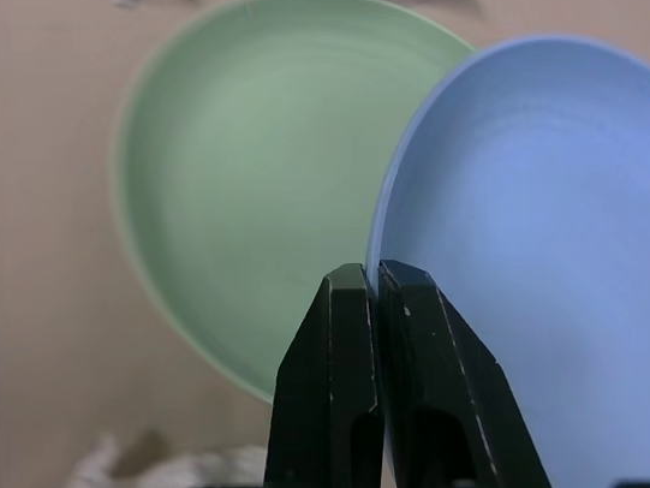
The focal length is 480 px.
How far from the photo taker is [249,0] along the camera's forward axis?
0.19m

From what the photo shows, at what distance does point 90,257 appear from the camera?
0.17 metres

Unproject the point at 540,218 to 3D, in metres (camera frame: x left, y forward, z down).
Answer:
(-0.066, 0.146, -0.008)

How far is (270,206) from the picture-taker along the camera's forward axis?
7.45 inches

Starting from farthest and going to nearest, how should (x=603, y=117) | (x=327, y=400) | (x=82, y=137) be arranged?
(x=82, y=137)
(x=603, y=117)
(x=327, y=400)

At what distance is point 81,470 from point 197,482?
1.40 inches

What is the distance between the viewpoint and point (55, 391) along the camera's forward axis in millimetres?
150

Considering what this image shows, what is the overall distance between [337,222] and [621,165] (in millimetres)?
104

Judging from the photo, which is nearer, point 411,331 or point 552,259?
point 411,331

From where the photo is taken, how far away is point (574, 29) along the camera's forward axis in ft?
1.01

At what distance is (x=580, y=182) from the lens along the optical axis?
0.506 ft

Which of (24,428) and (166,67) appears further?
(166,67)

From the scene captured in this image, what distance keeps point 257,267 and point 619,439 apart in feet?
0.41

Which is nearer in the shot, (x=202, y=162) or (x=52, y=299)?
(x=52, y=299)

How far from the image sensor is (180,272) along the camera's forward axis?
162 millimetres

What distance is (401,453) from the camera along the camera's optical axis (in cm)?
7.2

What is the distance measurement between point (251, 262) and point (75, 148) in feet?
0.28

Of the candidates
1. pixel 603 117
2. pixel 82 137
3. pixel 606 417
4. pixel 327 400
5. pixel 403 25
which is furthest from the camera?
pixel 403 25

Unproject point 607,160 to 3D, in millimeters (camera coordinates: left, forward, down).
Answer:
(-95, 159, -28)

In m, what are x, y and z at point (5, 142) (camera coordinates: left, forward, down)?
(0.123, 0.177, -0.039)

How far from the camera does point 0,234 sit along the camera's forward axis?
0.16 meters

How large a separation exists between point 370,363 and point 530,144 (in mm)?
112

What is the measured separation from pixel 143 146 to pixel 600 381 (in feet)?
0.54
